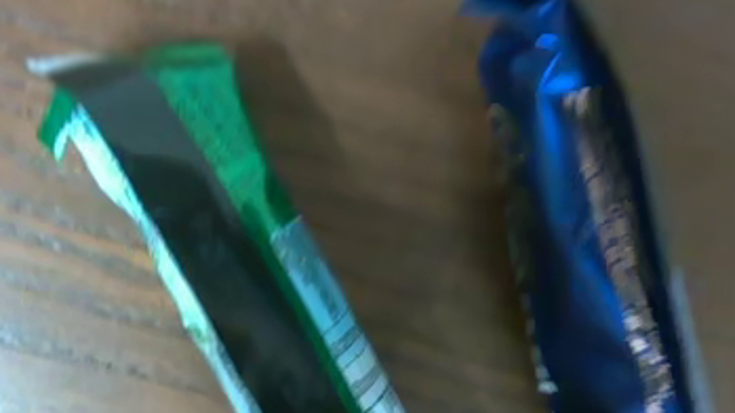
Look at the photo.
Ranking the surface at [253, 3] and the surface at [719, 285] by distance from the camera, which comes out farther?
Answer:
The surface at [719, 285] is further.
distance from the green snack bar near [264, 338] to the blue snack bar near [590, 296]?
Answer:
roughly 6.0 centimetres
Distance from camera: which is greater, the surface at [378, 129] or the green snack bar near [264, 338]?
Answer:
The surface at [378, 129].
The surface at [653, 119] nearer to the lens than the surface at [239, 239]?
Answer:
nope
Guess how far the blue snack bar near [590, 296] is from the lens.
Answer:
12.4 centimetres from the camera.
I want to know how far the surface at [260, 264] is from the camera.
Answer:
Around 10.9 centimetres.
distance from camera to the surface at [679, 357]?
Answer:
About 12.3 centimetres.
